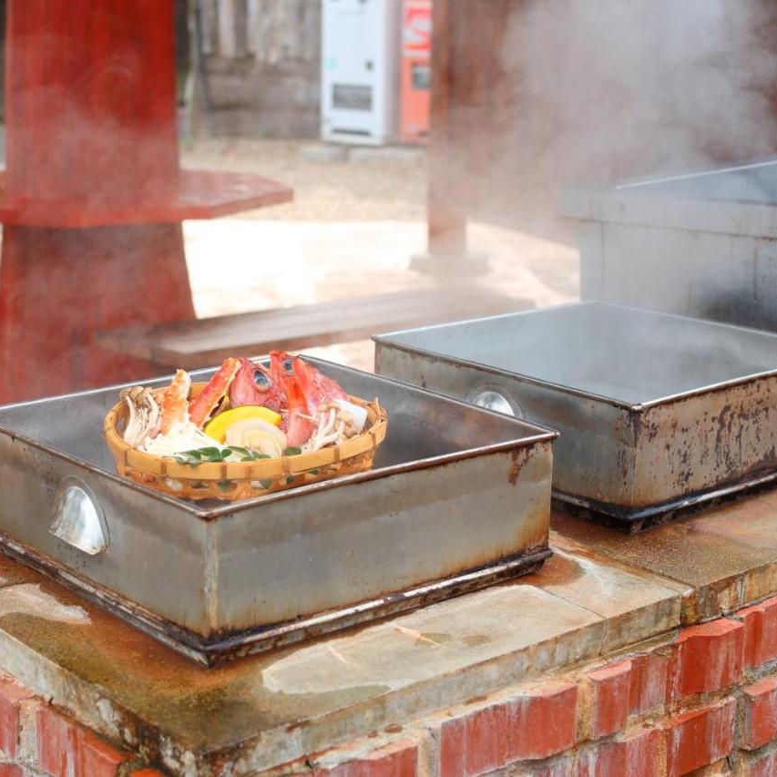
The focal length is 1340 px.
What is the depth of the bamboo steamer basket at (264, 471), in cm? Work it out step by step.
Endpoints: (104, 441), (385, 436)
Real size ~ 38.0 cm
Size in the image = sqrt((385 - 104)**2 + (441 - 436)**2) = 281 px
Depth = focal length * real size / size in the image = 1340 * 38.0 / 281 = 181.2 cm
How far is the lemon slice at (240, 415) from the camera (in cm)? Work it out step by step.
Endpoints: (205, 434), (278, 413)
Real size ~ 10.9 cm
Size in the image = sqrt((278 - 205)**2 + (434 - 413)**2) = 76 px
Depth = focal length * real size / size in the image = 1340 * 10.9 / 76 = 192.2 cm
